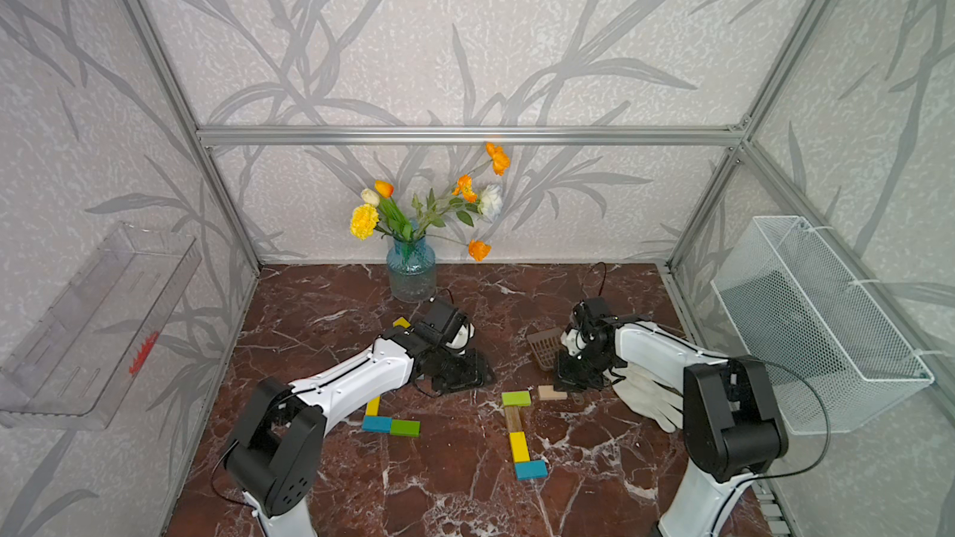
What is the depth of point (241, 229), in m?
1.153
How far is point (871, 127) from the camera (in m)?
0.706
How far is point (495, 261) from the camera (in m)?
1.250
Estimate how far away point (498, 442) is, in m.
0.908
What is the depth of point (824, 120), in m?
0.791
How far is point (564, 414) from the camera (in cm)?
95.1
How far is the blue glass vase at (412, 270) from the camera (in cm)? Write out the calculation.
Real size ≈ 11.7 cm
Edge pixels: (388, 270), (436, 270)
Size in the image = 436 - 388 = 48 px
Focal length ≈ 440 px
Depth = focal length · real size / size in the image = 440 · 11.7 / 48 = 107.2 cm
